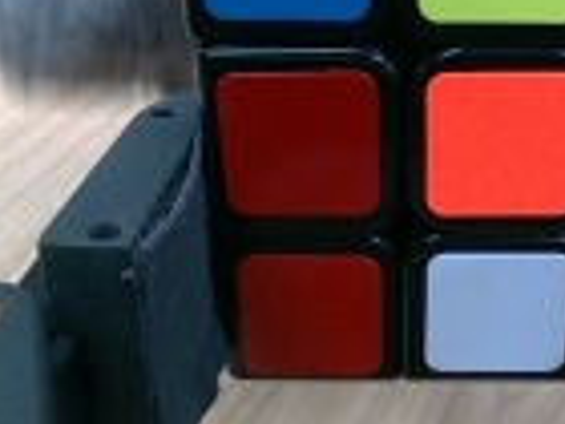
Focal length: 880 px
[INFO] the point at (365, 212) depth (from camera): 9cm
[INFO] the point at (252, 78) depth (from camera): 8cm
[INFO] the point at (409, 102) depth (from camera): 8cm
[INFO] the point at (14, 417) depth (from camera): 6cm
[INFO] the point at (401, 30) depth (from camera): 8cm
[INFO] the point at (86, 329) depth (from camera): 8cm
